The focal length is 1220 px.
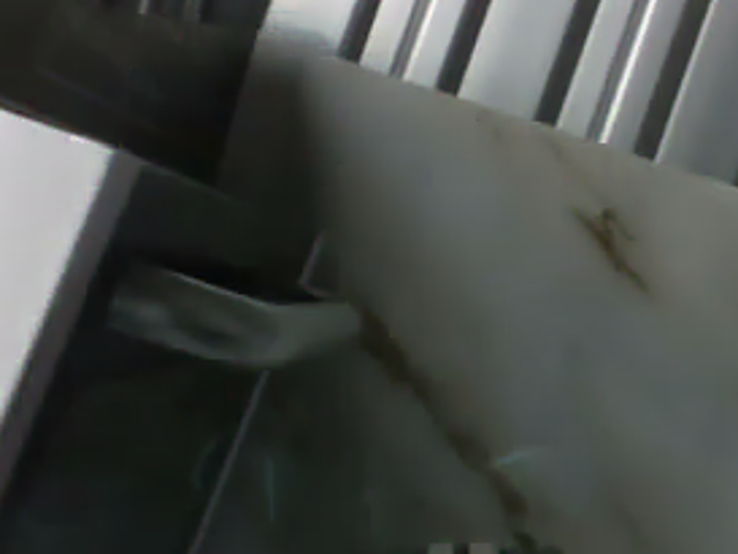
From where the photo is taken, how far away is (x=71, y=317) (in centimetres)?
21.0

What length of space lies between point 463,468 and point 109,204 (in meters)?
0.276

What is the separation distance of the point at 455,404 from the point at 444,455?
0.020 metres

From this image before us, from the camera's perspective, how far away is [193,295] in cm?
24.9

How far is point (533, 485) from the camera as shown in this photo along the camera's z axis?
455 mm

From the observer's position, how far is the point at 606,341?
1.486 feet

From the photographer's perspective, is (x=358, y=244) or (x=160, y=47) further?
(x=358, y=244)

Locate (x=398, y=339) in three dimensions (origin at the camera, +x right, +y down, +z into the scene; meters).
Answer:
(0.011, 0.023, 0.461)

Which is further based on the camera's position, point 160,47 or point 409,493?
point 409,493

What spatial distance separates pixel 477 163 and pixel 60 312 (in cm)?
27.3

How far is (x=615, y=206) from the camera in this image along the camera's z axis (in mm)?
453

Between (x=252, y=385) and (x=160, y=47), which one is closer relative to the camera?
(x=160, y=47)

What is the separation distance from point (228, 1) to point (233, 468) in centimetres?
17.5

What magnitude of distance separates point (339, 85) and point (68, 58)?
0.194 meters

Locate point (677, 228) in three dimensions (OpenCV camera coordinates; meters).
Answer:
(0.116, -0.018, 0.450)

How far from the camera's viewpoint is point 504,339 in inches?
18.00

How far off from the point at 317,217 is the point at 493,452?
0.111 metres

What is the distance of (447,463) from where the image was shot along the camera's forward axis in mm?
459

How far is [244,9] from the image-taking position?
0.427 m

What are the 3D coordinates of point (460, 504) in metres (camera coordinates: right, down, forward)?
(0.035, 0.085, 0.459)

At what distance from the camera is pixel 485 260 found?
45.8cm
